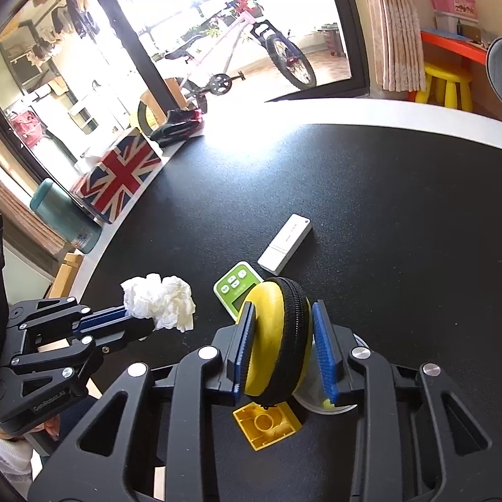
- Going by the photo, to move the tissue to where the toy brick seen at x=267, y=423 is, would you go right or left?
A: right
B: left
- A
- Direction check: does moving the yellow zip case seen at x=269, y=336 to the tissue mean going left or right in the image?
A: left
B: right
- A
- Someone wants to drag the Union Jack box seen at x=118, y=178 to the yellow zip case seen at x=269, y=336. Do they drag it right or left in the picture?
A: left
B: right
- B
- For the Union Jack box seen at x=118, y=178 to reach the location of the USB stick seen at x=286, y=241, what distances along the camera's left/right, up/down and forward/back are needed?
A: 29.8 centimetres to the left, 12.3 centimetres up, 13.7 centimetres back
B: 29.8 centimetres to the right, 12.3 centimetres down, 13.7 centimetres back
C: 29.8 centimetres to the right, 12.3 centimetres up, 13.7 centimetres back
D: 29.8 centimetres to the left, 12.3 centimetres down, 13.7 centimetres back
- B
